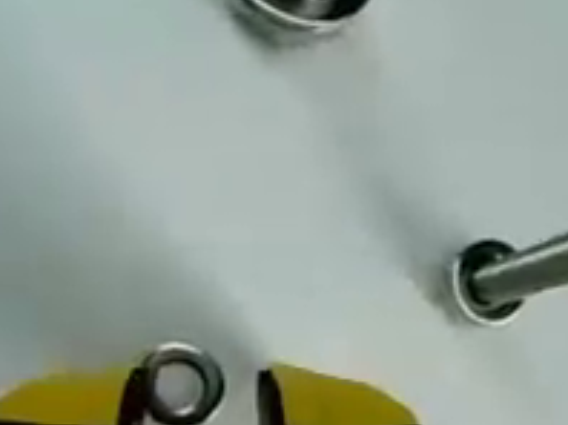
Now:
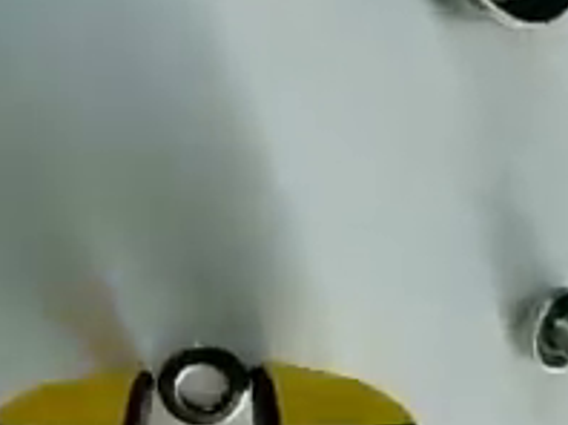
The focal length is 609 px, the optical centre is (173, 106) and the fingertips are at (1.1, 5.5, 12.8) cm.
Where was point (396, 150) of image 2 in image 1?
[255, 164]
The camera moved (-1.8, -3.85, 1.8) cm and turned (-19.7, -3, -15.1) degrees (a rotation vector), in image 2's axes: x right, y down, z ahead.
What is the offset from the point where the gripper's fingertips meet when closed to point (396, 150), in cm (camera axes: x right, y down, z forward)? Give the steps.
In image 1: (255, 164)
Lens distortion: small
With the camera's turn undone = (255, 164) rotated by (19.7, 3, 15.1) degrees = (299, -22)
Parallax in y = -22 - 150 = -172 px
Pixels from centre = -22 - 106 = -128 px
Depth = (focal length · move down - pixels from centre · move ahead) / parallax = (609 · (-3.85) - (-128) · 1.8) / (-172) = (-2344.65 - (-230.4)) / (-172) = -2114.25 / (-172) = 12.3 cm
Right of the camera ≈ 4.7 cm
Down from the camera ≈ 0.9 cm
Offset = (right, down, depth) - fingertips = (4.7, 0.9, 12.3) - (1.1, 5.5, 12.8) = (3.6, -4.6, -0.5) cm
Would closing now pinch that exact spot? no
